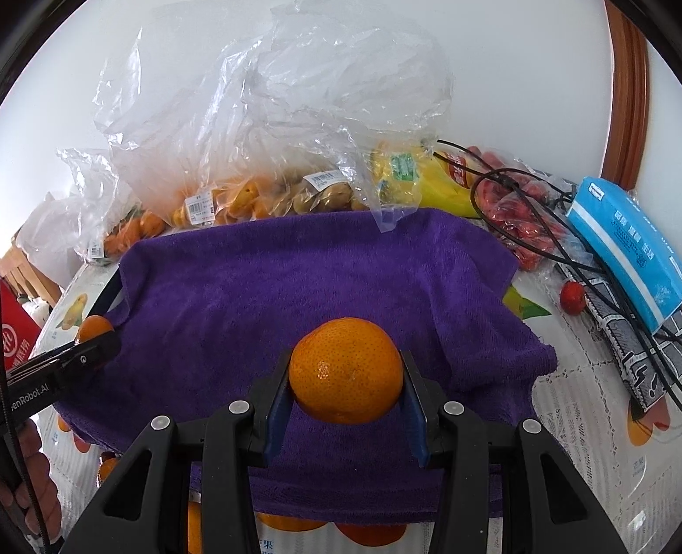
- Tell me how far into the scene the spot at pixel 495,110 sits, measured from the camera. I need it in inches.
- 11.3 in
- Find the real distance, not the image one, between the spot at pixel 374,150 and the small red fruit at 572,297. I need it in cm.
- 21.2 cm
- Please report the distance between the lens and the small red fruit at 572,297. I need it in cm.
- 15.6 cm
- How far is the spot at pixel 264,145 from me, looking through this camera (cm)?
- 24.0 cm
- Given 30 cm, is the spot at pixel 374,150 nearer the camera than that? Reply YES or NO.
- YES
